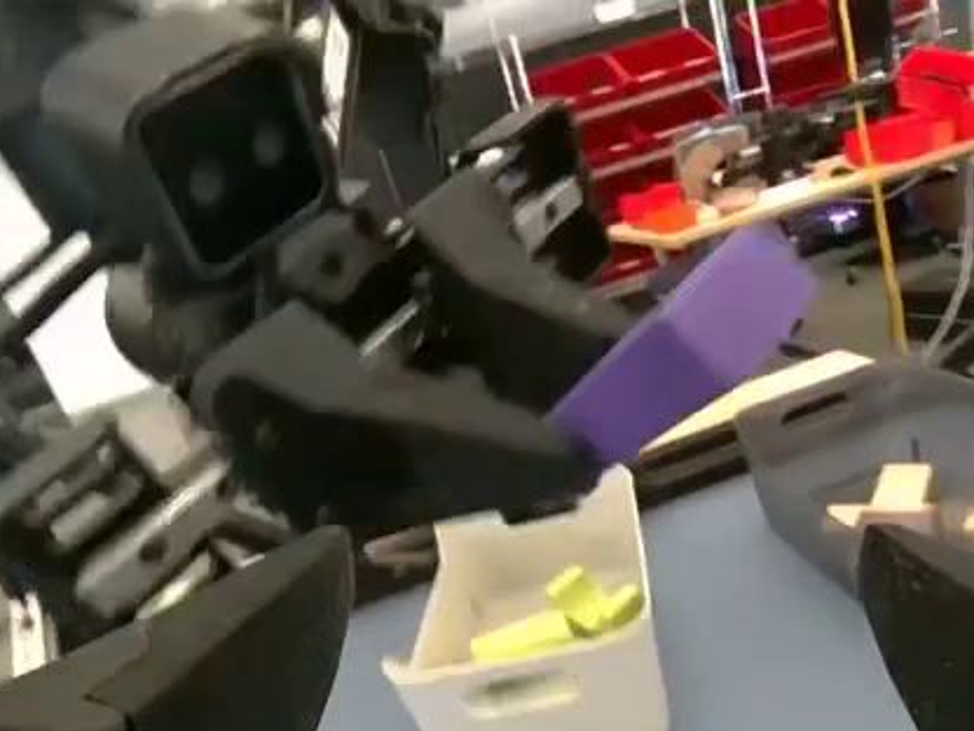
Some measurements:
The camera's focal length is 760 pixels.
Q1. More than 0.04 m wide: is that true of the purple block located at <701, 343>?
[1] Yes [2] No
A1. [2] No

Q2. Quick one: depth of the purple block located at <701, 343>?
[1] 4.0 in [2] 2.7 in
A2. [1] 4.0 in

